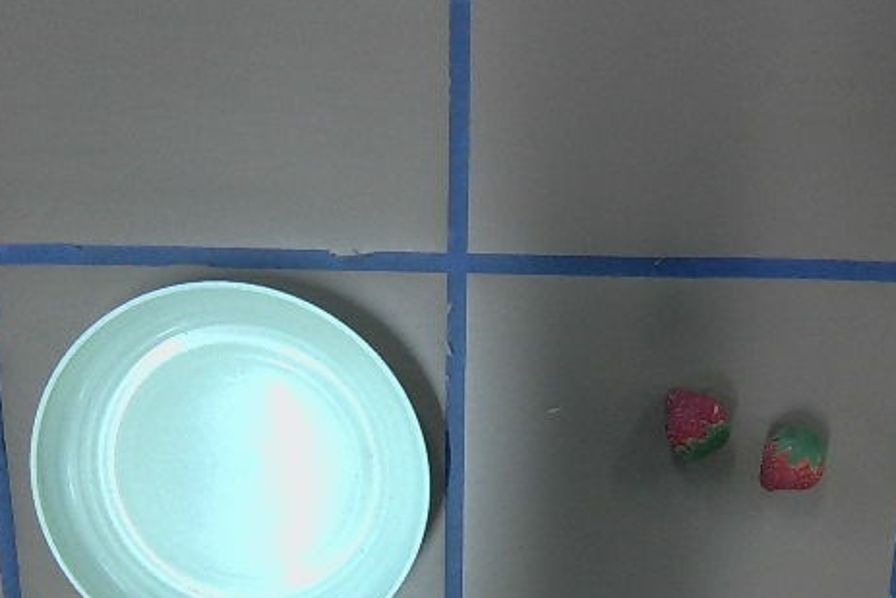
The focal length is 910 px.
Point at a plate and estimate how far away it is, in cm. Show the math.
Position in the image: (231, 477)
Opposite edges: (40, 517), (419, 425)
Apparent size = sqrt((419 - 40)^2 + (517 - 425)^2) = 390 px
True size: about 19.9 cm
Distance from the camera = focal length * true size / apparent size = 910 * 19.9 / 390 = 46.4 cm
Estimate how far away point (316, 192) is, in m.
0.440
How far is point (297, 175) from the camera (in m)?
0.439
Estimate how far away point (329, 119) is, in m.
0.433
